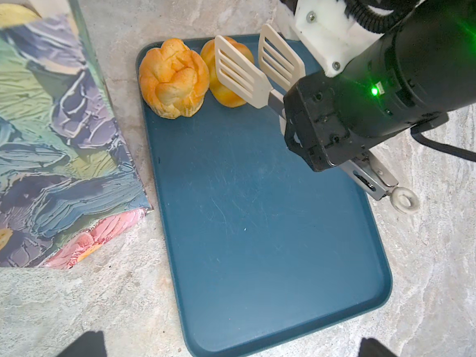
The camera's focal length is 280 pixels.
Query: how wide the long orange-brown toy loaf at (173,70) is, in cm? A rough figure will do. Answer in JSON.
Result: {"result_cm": 8}
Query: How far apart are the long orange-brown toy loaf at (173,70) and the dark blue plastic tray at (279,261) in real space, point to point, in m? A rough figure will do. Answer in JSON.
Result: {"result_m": 0.25}
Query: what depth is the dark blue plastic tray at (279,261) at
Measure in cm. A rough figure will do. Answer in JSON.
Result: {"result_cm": 34}
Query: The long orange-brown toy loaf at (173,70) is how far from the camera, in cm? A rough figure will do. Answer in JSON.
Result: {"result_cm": 33}
